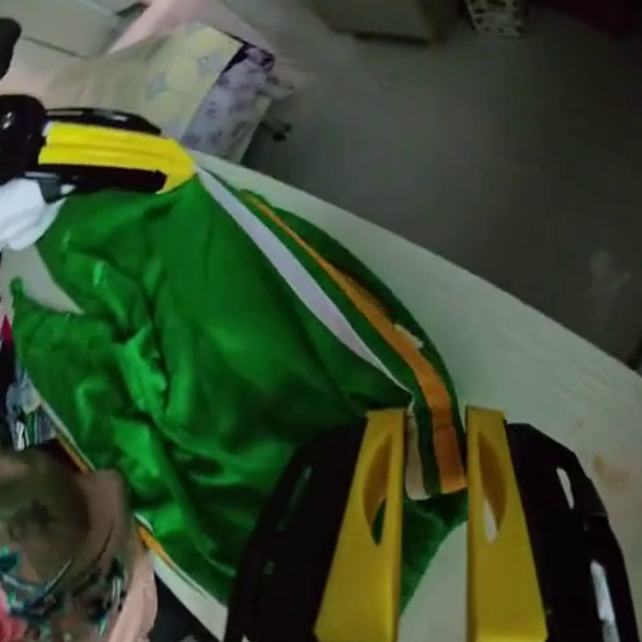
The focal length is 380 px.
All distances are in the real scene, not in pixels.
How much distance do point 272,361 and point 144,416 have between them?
0.443 ft

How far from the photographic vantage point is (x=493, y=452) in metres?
0.085

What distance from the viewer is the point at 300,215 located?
0.251 metres

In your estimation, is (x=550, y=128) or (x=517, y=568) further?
(x=550, y=128)

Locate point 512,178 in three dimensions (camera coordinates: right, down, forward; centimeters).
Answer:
(44.6, -37.9, 85.9)

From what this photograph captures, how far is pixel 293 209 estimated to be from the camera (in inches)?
10.06

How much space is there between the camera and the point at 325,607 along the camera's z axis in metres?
0.056

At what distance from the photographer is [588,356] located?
147 millimetres

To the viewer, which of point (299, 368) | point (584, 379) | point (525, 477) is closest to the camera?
point (525, 477)

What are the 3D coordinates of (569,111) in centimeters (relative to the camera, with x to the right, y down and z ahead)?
(58.1, -58.9, 79.8)

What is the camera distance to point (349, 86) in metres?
1.147

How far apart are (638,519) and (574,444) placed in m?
0.052

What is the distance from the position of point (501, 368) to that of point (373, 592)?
14.2cm

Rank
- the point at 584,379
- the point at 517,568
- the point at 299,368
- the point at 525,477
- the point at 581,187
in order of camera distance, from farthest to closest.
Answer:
the point at 581,187, the point at 299,368, the point at 584,379, the point at 525,477, the point at 517,568

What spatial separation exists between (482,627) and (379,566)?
23 millimetres

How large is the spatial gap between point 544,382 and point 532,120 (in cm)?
98.4

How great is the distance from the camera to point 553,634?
0.131 feet

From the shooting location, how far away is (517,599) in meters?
0.048

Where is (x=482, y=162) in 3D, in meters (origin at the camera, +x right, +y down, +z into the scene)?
(0.382, -0.427, 0.902)

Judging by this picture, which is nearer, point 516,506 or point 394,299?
point 516,506

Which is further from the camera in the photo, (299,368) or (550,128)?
(550,128)

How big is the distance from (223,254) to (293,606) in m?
0.233

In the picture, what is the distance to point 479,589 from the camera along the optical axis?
0.170ft
